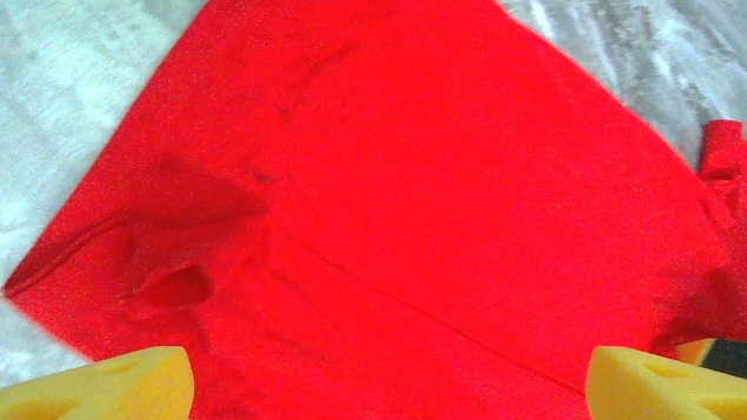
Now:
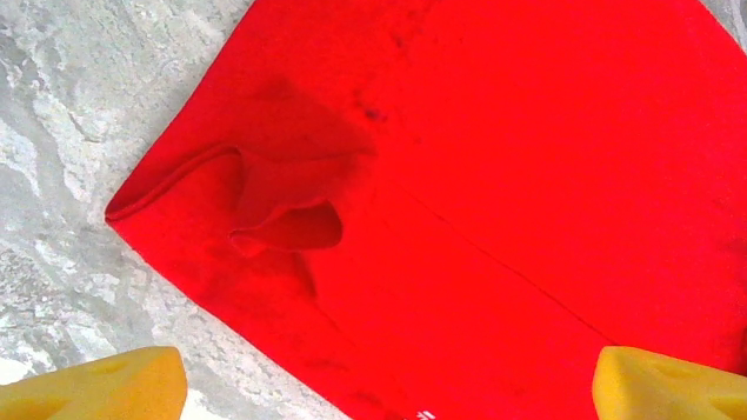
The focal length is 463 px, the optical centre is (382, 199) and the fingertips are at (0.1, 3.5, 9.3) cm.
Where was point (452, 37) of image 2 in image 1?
[332, 103]
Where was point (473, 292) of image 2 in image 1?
[373, 330]
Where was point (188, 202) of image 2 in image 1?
[84, 273]
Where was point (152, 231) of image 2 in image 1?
[50, 301]
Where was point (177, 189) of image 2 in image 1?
[71, 262]
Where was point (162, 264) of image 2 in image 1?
[63, 331]
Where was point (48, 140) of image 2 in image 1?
out of view
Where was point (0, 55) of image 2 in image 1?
out of view
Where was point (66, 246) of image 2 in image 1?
out of view
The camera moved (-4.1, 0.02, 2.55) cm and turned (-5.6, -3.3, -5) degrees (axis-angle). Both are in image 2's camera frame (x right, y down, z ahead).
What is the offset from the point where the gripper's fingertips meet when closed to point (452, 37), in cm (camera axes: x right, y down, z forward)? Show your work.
In image 1: (332, 103)
Lens distortion: small
With the camera's turn undone = (332, 103) rotated by (5.6, 3.3, 5) degrees = (369, 52)
Shift in x = 369 - 452 = -83 px
Pixels from centre = 369 - 382 = -13 px
Depth = (focal length · move right - pixels from centre · move ahead) / shift = (463 · (-4.1) - (-13) · 2.55) / (-83) = (-1898.3 - (-33.15)) / (-83) = -1865.15 / (-83) = 22.5 cm
Right of the camera = (x - centre x) · depth / focal length = (452 - 382) · 22.5 / 463 = 3.4 cm
Down from the camera = (y - centre y) · depth / focal length = (37 - 199) · 22.5 / 463 = -7.9 cm
Offset = (right, down, depth) - fingertips = (3.4, -7.9, 22.5) - (0.1, 3.5, 9.3) = (3.3, -11.4, 13.2) cm
If I closed now, would that point be between the fingertips? no
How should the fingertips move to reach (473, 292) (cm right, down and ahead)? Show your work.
In image 1: (373, 330)
Lens distortion: small
With the camera's turn undone = (373, 330) rotated by (5.6, 3.3, 5) degrees = (390, 282)
Shift in x = 390 - 473 = -83 px
Pixels from centre = 390 - 382 = 8 px
Depth = (focal length · move right - pixels from centre · move ahead) / shift = (463 · (-4.1) - 8 · 2.55) / (-83) = (-1898.3 - 20.4) / (-83) = -1918.7 / (-83) = 23.1 cm
Right of the camera = (x - centre x) · depth / focal length = (473 - 382) · 23.1 / 463 = 4.5 cm
Down from the camera = (y - centre y) · depth / focal length = (292 - 199) · 23.1 / 463 = 4.6 cm
Offset = (right, down, depth) - fingertips = (4.5, 4.6, 23.1) - (0.1, 3.5, 9.3) = (4.4, 1.1, 13.8) cm
If I closed now, would that point be between the fingertips? no
